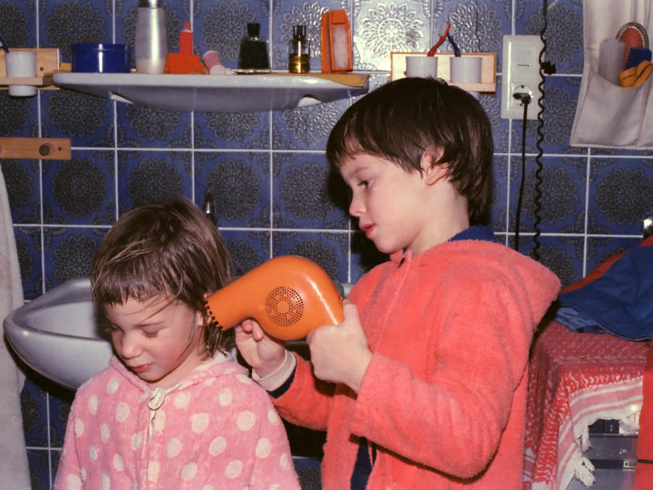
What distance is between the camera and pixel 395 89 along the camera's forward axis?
118 centimetres

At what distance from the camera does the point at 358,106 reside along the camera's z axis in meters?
1.19

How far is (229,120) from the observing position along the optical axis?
209 centimetres

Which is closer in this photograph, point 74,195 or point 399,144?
point 399,144

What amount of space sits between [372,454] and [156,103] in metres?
1.22

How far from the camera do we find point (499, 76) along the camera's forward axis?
2028mm

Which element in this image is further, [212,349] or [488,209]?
[488,209]

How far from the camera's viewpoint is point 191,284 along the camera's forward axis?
127cm

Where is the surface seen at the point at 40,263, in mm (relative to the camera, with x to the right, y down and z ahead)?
(-811, 52, 2182)

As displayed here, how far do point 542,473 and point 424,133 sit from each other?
0.81m

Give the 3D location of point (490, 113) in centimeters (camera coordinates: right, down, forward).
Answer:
(44, -35, 205)

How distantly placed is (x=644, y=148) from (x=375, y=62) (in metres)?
0.75

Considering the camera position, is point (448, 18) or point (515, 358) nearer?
point (515, 358)

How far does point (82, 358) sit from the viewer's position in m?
1.55

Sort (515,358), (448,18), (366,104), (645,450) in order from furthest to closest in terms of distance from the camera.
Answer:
(448,18) > (645,450) > (366,104) > (515,358)

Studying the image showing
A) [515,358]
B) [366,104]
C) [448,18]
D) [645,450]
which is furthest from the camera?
[448,18]

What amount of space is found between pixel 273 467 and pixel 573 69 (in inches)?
52.9

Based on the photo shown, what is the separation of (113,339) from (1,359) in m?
1.02

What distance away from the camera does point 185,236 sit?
129 centimetres

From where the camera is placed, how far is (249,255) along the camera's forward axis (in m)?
2.14

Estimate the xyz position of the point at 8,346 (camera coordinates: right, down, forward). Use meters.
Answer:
(-0.87, 0.28, 2.11)

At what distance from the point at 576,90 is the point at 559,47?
120 mm

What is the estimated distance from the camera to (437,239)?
1185mm
